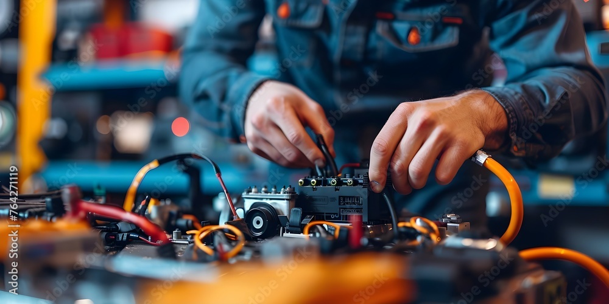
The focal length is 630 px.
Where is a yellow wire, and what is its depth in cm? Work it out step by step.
Position in the image: (513, 199)
Opposite edges: (494, 159), (515, 238)
Size in the image = √((515 - 494)² + (238 - 159)²) = 82 px
Real size ≈ 8.7 cm
Distance = focal length · real size / size in the image = 630 · 8.7 / 82 = 66.8 cm
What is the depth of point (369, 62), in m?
1.07
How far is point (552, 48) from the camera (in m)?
0.95
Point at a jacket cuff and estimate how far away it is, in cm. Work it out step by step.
Position in the image: (513, 118)
Opposite edges: (503, 86), (521, 156)
Size in the image = √((521 - 503)² + (156 - 86)²) = 72 px
Real size ≈ 9.6 cm
Distance = focal length · real size / size in the image = 630 · 9.6 / 72 = 84.0 cm
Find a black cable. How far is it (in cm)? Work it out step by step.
Position in the image: (183, 157)
Opposite edges: (137, 185), (209, 157)
Size in the image = √((209 - 137)² + (185 - 157)²) = 77 px
Real size ≈ 9.7 cm
Distance = focal length · real size / size in the image = 630 · 9.7 / 77 = 79.4 cm
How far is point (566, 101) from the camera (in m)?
0.90
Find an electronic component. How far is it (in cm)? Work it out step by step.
Position in the image: (343, 198)
Opposite edges: (298, 193), (383, 202)
Size in the image = √((383 - 298)² + (202 - 193)²) = 85 px
Real size ≈ 9.3 cm
Distance = focal length · real size / size in the image = 630 · 9.3 / 85 = 68.9 cm
